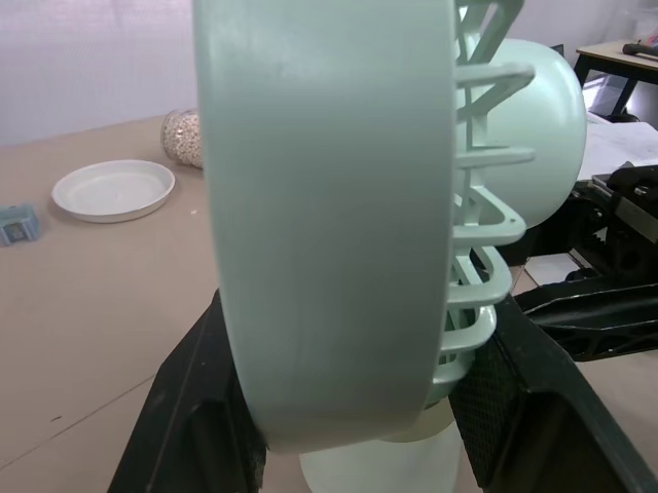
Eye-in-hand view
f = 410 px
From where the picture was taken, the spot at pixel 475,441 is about 0.069 m away.
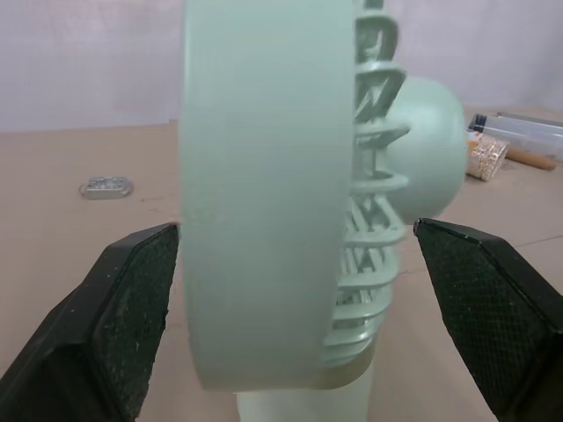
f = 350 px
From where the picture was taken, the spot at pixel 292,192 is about 0.059 m away.
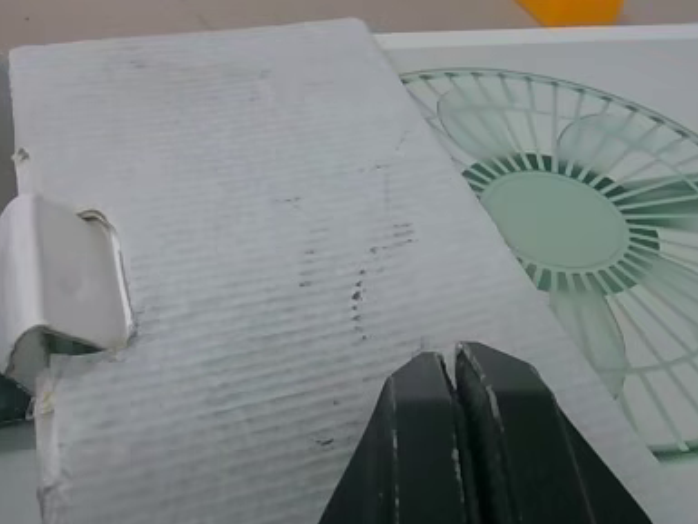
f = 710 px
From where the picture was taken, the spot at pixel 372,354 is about 0.109 m away.
